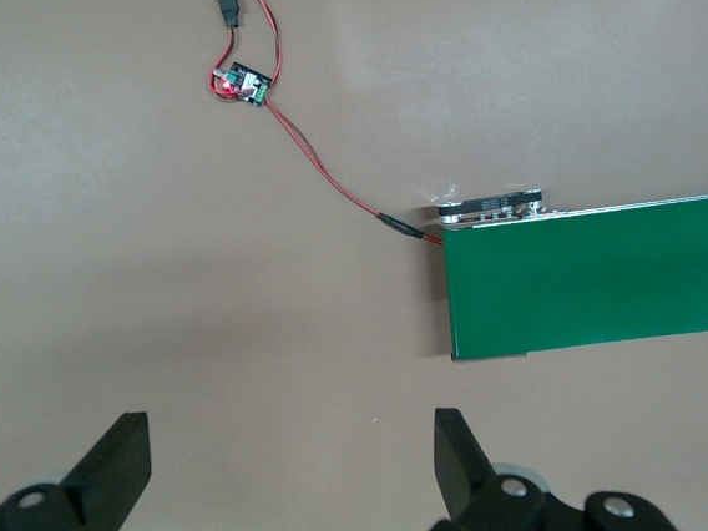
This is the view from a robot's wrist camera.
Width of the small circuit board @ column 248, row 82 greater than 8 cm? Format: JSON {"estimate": false}
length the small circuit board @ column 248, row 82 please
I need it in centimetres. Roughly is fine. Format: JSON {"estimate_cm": 5}
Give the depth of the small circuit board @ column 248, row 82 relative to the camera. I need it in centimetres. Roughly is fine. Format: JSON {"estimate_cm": 55}
